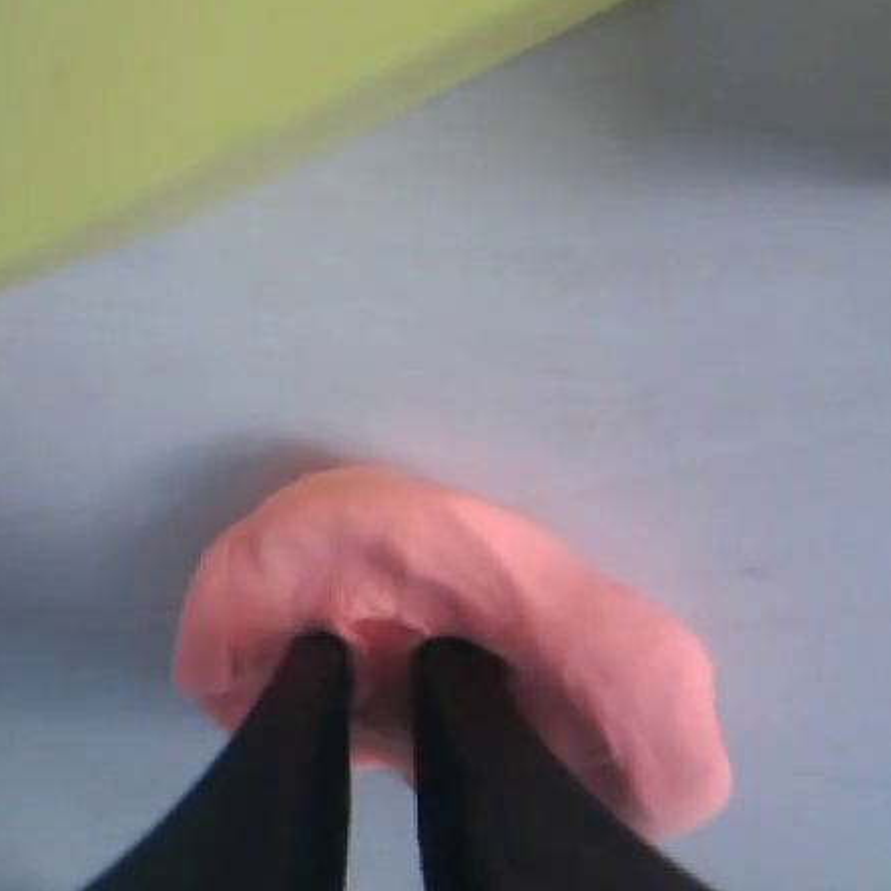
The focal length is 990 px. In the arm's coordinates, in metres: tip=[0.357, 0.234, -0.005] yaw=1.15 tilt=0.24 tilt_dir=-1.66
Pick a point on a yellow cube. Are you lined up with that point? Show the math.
Yellow cube: at (35, 131)
Where the gripper would land: (385, 711)
Gap right in the image ~ -0.014 m
Gap up in the image ~ 0.071 m
Image right, in the arm's axes = (cos(yaw), sin(yaw)) = (cos(1.15), sin(1.15)) = (0.408, 0.913)
Image up, in the arm's axes = (-sin(yaw), cos(yaw)) = (-0.913, 0.408)
Move = gap right * image right + gap up * image up = -0.014 * (0.408, 0.913) + 0.071 * (-0.913, 0.408) = (-0.071, 0.016) m
Goal = tip + move = (0.357, 0.234) + (-0.071, 0.016) = (0.286, 0.250) m
Distance to move = sqrt((-0.071)**2 + 0.016**2) = 0.073 m
Lined up (within 0.02 m)? 0.073 >= 0.02, so no
